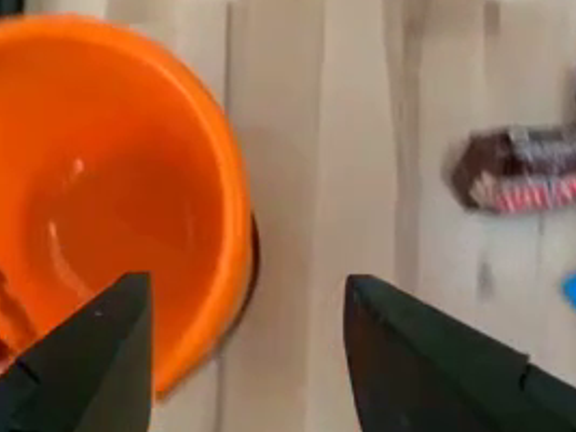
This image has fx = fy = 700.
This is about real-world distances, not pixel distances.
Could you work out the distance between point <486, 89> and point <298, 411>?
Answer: My estimate is 20.5 cm.
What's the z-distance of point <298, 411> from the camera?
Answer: It's 39.4 cm away.
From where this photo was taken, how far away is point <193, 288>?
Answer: The depth is 36.9 cm.
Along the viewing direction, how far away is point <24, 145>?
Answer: About 35.3 cm.
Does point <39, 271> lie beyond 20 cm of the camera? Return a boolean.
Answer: True
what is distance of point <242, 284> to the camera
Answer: It's about 27.3 cm away.
